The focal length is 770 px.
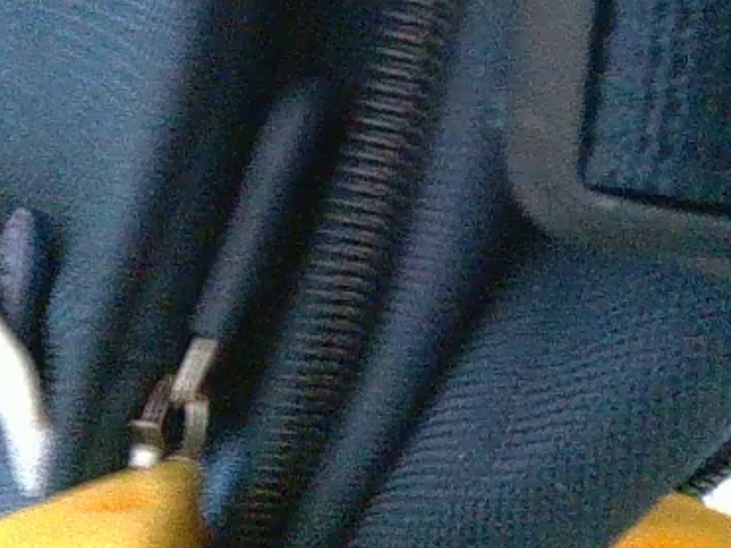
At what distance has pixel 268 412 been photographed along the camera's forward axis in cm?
8.6

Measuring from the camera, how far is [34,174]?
0.114 metres

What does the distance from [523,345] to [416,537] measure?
22 millimetres

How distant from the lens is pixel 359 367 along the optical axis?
82mm

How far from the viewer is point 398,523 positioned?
0.079m

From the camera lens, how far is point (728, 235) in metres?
0.055

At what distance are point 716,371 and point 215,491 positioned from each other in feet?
0.181

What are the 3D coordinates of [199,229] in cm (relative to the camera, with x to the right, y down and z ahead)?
(-2.0, -0.6, 9.4)

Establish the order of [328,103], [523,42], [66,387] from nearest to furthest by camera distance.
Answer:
[523,42]
[328,103]
[66,387]

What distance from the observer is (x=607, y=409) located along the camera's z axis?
69 millimetres

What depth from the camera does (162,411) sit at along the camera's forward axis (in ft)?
0.314

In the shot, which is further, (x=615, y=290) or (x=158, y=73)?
(x=158, y=73)

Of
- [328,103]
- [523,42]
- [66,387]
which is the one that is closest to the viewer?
[523,42]

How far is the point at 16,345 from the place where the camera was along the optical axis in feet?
0.356

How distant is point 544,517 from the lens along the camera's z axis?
0.236ft

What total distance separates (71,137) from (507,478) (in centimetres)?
7.4

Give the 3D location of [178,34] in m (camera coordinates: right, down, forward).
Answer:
(-0.022, -0.028, 0.087)

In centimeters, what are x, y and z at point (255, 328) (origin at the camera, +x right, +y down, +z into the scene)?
(-1.3, 0.6, 9.0)

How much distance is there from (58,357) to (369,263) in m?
0.050

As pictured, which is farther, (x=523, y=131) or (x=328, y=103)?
(x=328, y=103)

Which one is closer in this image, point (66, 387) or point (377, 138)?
point (377, 138)

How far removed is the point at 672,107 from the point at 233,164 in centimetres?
5.3
